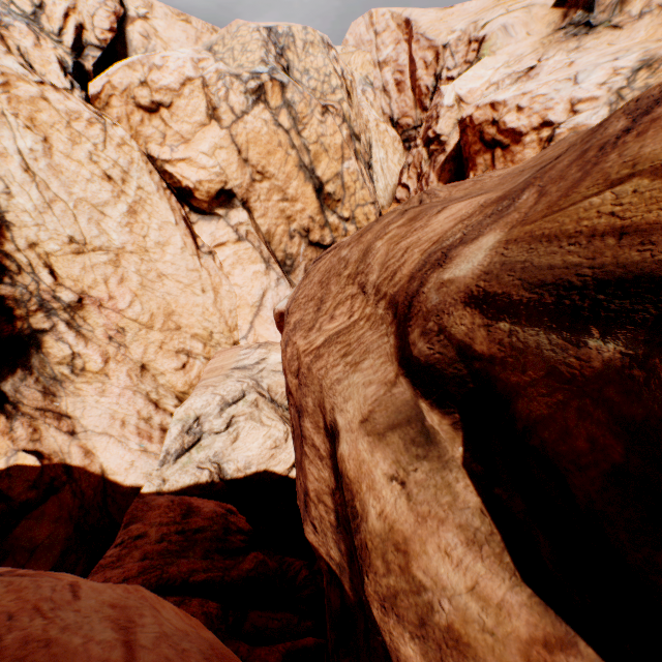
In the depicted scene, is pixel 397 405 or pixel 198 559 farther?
pixel 198 559

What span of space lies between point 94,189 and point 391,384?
21015 mm

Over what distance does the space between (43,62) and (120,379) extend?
59.8ft

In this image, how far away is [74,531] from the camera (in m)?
12.2

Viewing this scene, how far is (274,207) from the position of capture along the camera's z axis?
2600 centimetres

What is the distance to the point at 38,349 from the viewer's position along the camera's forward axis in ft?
50.8

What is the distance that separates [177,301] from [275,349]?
689 centimetres

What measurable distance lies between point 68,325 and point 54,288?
6.04 feet

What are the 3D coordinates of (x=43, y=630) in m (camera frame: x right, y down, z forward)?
(-2.40, 2.51, 2.77)

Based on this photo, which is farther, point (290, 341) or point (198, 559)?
point (198, 559)

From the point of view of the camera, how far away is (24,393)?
14.2 m

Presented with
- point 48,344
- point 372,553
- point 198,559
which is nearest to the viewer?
point 372,553

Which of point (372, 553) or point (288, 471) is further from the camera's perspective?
point (288, 471)

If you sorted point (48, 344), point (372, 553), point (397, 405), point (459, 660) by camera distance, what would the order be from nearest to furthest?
point (459, 660)
point (372, 553)
point (397, 405)
point (48, 344)

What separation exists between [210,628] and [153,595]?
6.74m

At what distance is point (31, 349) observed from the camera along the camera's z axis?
15.1 meters

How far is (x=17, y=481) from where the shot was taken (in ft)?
40.1

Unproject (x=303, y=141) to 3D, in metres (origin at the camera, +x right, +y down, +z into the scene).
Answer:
(-2.13, -14.72, 25.67)

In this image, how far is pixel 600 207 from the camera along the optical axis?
9.13ft

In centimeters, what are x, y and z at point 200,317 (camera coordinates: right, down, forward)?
(-825, -88, 2086)

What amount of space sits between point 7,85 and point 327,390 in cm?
2217

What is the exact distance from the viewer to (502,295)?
10.5ft

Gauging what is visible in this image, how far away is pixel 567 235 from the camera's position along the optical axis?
2965 mm
